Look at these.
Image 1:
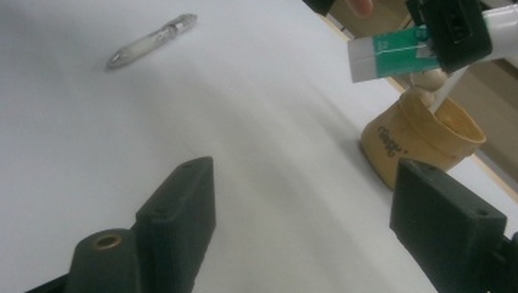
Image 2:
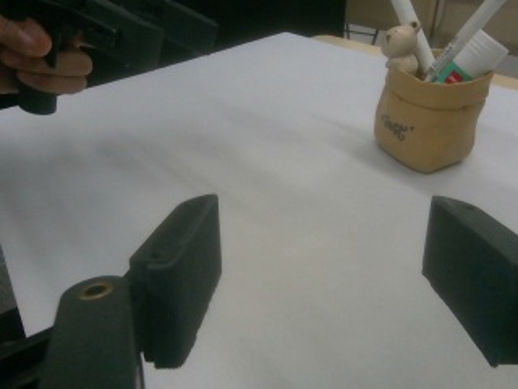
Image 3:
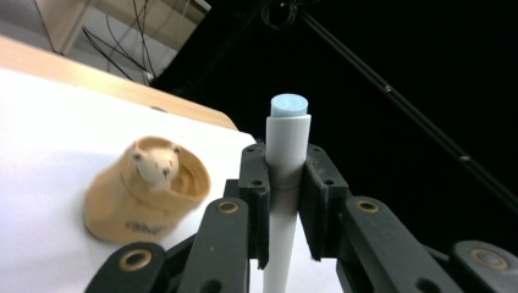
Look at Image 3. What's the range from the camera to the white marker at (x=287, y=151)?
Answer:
9.0 centimeters
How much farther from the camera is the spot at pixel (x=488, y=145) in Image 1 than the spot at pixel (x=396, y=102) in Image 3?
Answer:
40.1 centimeters
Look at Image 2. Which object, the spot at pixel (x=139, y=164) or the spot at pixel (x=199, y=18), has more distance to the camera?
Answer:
the spot at pixel (x=139, y=164)
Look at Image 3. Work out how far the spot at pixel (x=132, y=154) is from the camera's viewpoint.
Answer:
18.3 centimeters
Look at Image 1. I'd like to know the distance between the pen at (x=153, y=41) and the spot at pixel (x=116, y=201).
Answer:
16.8 centimeters
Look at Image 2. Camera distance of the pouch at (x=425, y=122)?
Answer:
25.2 centimeters
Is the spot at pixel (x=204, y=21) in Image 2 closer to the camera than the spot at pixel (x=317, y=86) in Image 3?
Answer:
yes
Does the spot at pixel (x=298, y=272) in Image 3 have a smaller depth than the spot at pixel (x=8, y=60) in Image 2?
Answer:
no
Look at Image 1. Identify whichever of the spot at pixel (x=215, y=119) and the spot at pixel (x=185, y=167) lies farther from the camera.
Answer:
the spot at pixel (x=215, y=119)
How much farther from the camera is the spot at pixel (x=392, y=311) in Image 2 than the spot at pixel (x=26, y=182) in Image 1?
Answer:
2.6 centimeters
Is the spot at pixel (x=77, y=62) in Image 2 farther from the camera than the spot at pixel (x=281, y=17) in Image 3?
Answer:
no
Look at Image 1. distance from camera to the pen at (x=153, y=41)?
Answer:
28.5 centimeters
